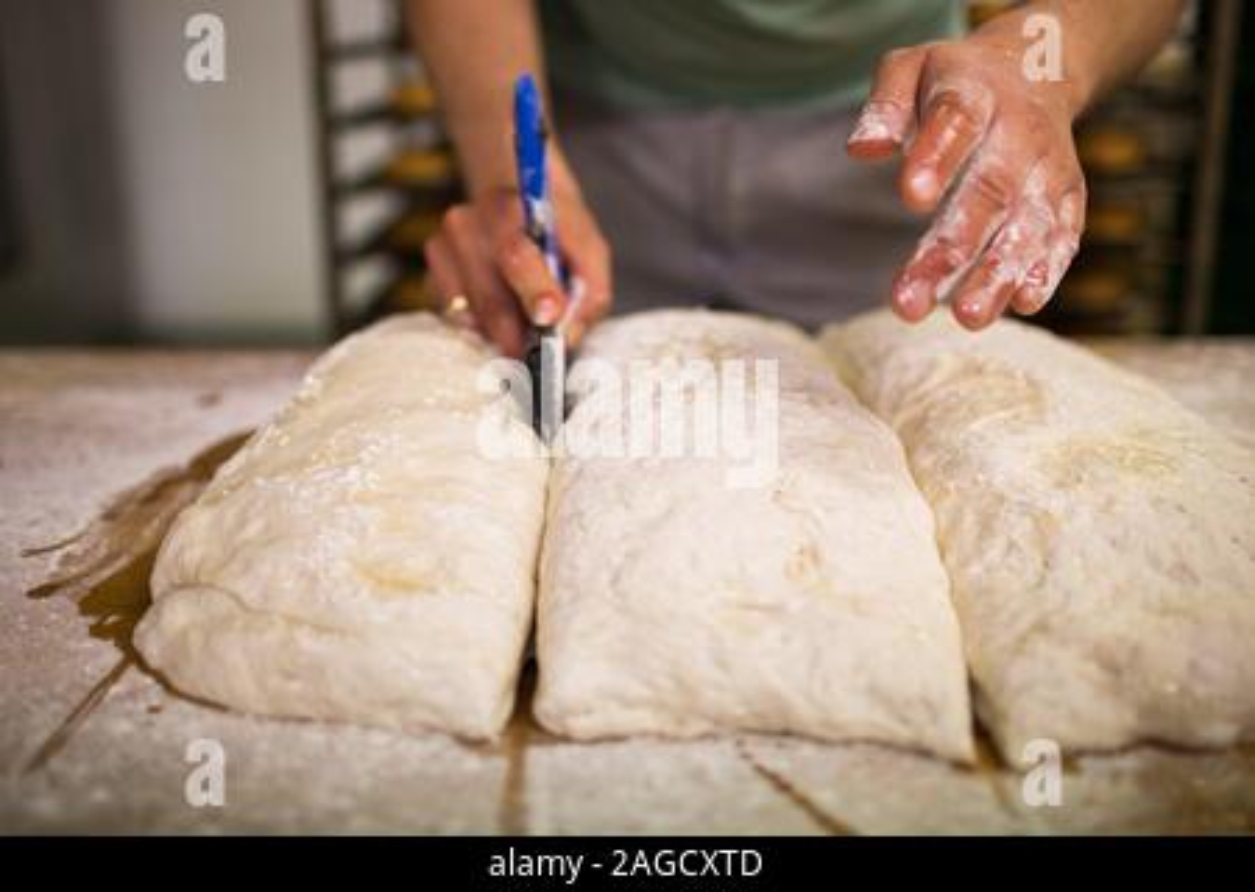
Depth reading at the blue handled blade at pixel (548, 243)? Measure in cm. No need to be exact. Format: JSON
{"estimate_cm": 119}
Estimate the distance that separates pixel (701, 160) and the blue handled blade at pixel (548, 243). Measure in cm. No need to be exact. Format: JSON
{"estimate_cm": 41}
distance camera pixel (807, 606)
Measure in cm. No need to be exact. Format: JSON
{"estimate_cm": 93}
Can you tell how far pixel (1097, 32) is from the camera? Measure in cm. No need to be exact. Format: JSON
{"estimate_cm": 113}
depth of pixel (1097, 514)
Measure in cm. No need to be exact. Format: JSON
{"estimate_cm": 97}
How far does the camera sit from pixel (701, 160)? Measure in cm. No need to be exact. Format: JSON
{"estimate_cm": 157}
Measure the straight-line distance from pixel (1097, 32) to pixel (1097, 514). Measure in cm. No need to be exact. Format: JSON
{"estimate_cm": 33}
